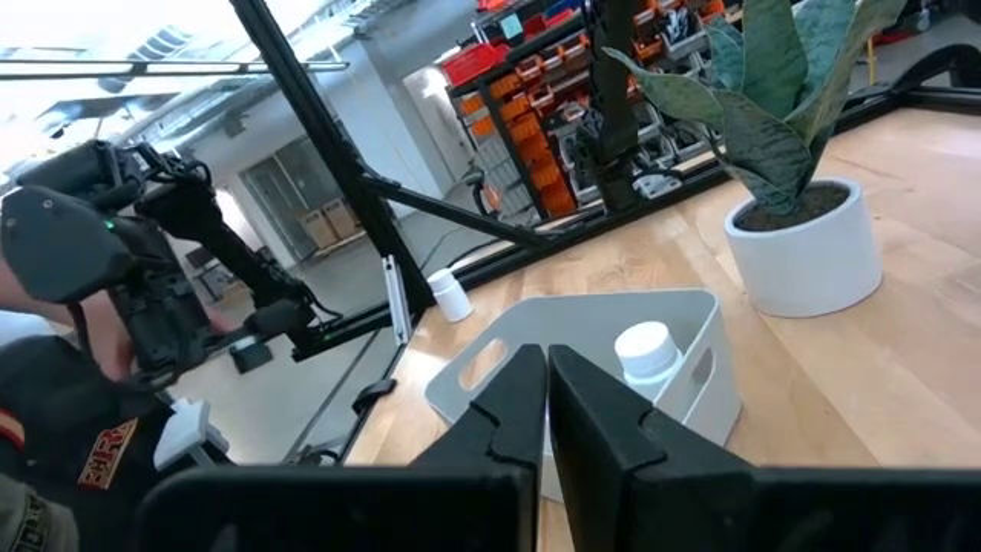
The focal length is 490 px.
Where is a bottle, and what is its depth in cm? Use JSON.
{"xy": [646, 347], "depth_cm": 31.1}
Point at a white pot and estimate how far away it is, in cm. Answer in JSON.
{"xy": [808, 266], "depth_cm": 35.9}
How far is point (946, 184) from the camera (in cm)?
44.5
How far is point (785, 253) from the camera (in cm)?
36.1
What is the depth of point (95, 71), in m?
3.661
